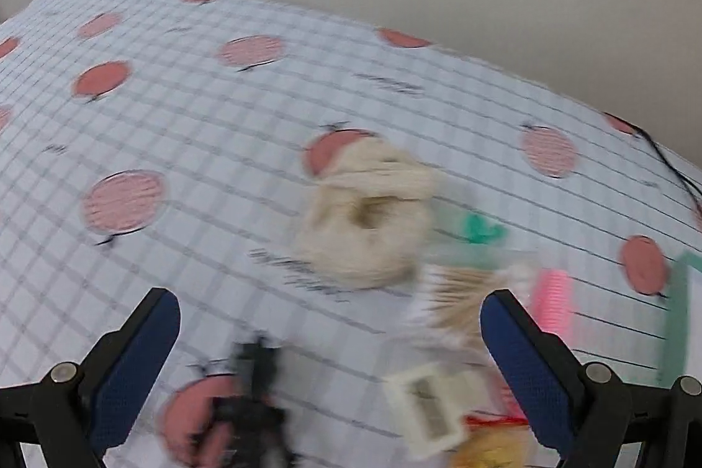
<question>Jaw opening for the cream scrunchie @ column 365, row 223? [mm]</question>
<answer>Probably around 76 mm.</answer>
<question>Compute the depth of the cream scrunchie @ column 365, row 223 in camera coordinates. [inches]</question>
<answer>That's 9.5 in.</answer>
